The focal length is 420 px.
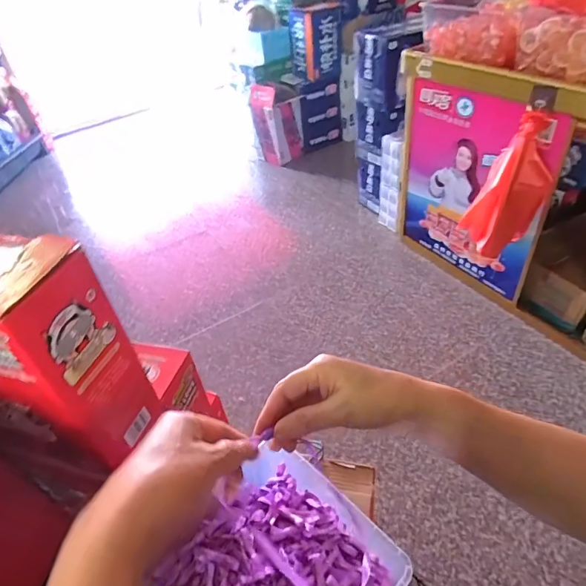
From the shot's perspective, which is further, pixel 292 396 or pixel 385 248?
pixel 385 248

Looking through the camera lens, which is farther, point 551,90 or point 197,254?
point 197,254

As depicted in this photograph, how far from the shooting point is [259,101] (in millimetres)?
2537

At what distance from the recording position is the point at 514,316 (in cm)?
148.2

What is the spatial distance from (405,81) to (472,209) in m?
0.670

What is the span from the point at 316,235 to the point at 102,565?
1.883m

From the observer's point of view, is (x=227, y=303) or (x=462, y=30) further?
(x=227, y=303)

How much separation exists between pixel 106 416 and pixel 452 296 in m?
1.400

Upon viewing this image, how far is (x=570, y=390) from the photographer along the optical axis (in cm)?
126.2

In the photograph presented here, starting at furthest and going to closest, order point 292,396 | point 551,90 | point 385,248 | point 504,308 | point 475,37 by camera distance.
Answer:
1. point 385,248
2. point 504,308
3. point 475,37
4. point 551,90
5. point 292,396

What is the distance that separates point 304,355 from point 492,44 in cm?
111.7

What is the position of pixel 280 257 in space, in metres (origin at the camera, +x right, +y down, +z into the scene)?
(-0.058, -0.161, 1.888)

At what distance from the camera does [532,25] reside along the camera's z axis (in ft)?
3.766

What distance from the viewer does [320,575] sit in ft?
1.987

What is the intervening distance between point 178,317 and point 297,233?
70.7cm

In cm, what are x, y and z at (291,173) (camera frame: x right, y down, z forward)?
(-1.2, -76.2, 268.7)

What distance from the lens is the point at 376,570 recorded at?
633 millimetres

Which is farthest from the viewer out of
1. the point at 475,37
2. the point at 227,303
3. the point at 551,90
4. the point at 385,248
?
the point at 385,248

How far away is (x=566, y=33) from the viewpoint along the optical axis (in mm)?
1132

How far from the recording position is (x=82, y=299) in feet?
1.362

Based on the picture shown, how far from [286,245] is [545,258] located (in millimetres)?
1039

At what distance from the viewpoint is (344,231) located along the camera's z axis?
200.7 cm

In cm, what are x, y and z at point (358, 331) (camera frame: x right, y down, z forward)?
(23.2, 13.5, 149.3)
